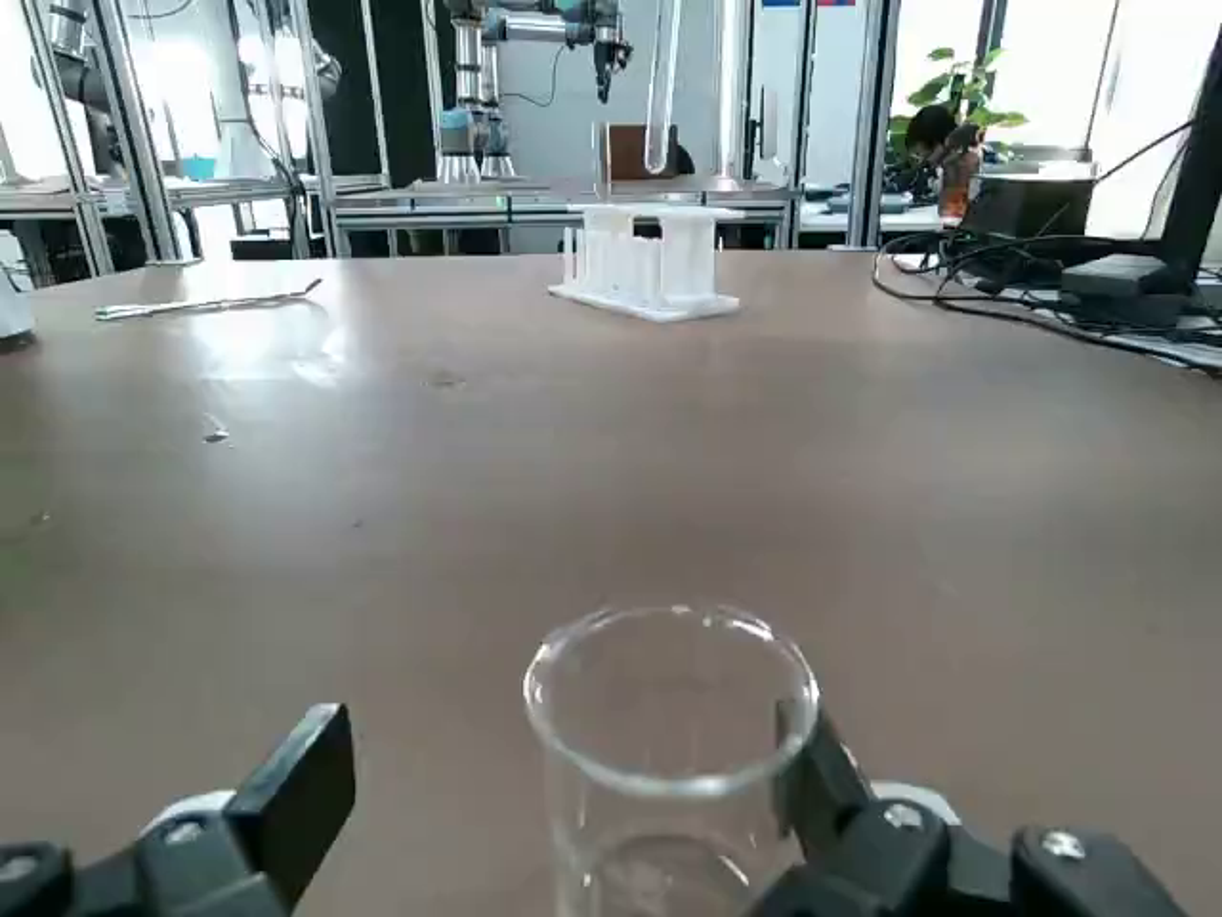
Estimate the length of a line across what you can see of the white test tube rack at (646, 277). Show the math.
Real span ≈ 11.3 cm
Opposite edges: (643, 317), (648, 204)
Span in pixels = √((648 − 643)² + (317 − 204)²) = 113 px
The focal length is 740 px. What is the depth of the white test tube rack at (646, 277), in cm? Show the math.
Depth = focal length × real span ÷ span in pixels = 740 × 11.3 ÷ 113 = 74.0 cm
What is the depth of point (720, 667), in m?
0.211
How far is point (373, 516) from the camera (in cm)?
31.5
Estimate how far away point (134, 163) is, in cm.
115.1
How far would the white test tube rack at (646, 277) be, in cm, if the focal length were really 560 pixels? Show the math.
Depth = focal length × real span ÷ span in pixels = 560 × 11.3 ÷ 113 = 56.0 cm
